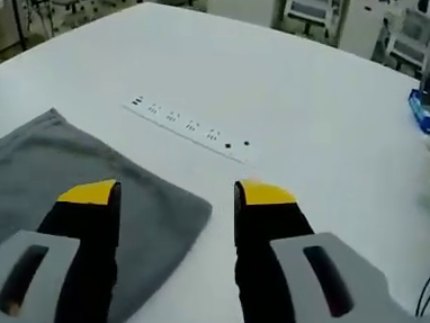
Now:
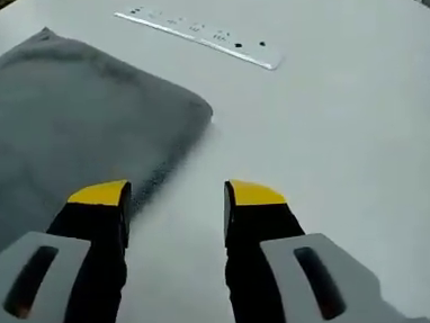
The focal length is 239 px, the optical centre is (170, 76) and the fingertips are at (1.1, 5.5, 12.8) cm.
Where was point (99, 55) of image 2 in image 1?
[116, 155]
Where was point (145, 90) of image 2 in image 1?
[163, 197]
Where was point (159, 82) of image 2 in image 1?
[173, 188]
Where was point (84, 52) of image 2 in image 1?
[100, 149]
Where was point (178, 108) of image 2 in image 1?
[192, 217]
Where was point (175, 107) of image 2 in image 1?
[189, 216]
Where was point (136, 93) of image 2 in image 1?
[154, 199]
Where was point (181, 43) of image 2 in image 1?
[181, 142]
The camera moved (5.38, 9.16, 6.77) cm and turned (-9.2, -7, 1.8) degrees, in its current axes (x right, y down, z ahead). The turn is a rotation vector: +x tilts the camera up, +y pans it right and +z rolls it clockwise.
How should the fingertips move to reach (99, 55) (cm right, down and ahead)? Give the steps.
In image 1: (116, 155)
Lens distortion: too large to triangulate
Estimated depth ≈ 29.6 cm
Right of the camera ≈ -9.1 cm
Down from the camera ≈ -2.6 cm
From the fingertips = (right, down, depth) − fingertips = (-9.1, -2.6, 29.6) − (1.1, 5.5, 12.8) = (-10.2, -8.1, 16.8) cm
Between the fingers? no
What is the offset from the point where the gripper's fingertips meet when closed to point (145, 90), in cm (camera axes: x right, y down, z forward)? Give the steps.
In image 1: (163, 197)
Lens distortion: too large to triangulate
Estimated depth ≈ 23.9 cm
Right of the camera = (x − centre x) × depth / focal length = (145 − 170) × 23.9 / 239 = -2.5 cm
Down from the camera = (y − centre y) × depth / focal length = (90 − 76) × 23.9 / 239 = 1.4 cm
From the fingertips = (right, down, depth) − fingertips = (-2.5, 1.4, 23.9) − (1.1, 5.5, 12.8) = (-3.6, -4.1, 11.1) cm
Between the fingers? no
